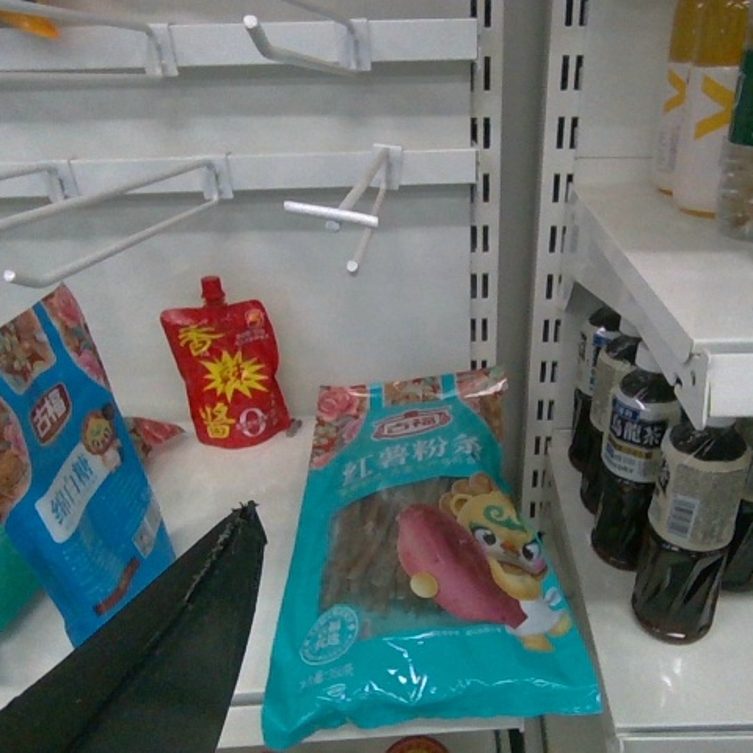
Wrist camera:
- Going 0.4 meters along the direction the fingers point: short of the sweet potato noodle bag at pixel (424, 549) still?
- no
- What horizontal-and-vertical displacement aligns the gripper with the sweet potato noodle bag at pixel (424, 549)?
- left 0.033 meters and down 0.254 meters
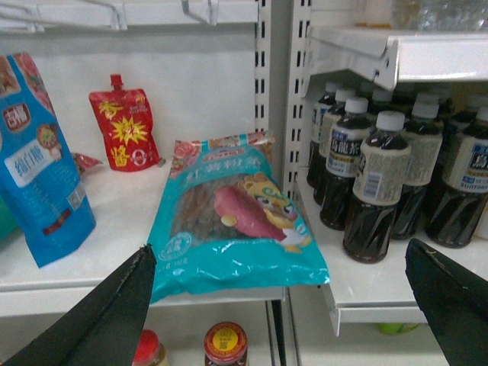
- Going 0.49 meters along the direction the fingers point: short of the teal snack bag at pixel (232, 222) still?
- no
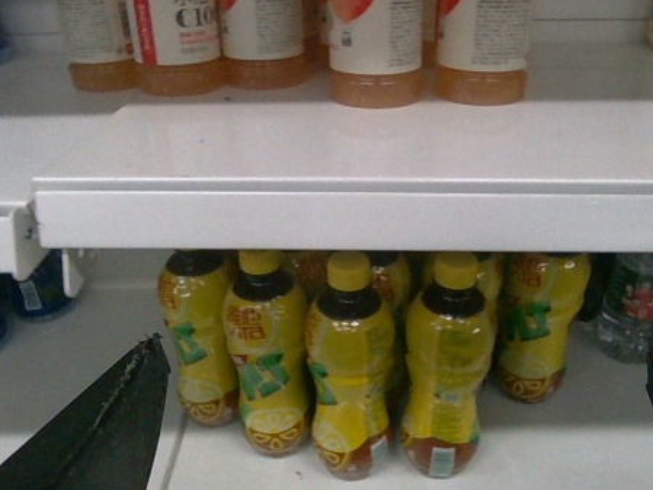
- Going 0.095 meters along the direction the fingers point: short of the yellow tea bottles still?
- yes
